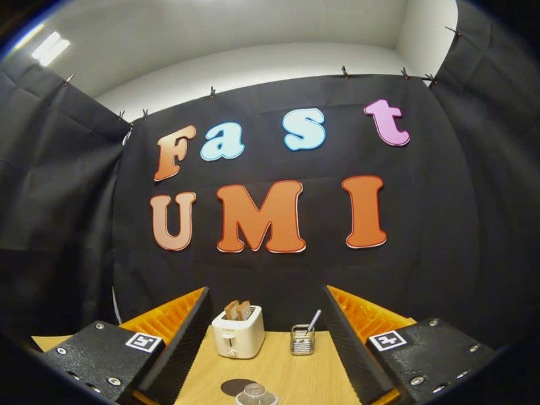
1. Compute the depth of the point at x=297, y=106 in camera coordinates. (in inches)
33.4 inches.
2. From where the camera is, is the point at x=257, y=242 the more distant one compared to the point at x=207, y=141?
No.
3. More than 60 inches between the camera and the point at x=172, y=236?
No.
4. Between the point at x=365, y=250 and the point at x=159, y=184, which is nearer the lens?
The point at x=365, y=250.
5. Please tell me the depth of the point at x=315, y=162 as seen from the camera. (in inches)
30.0 inches.
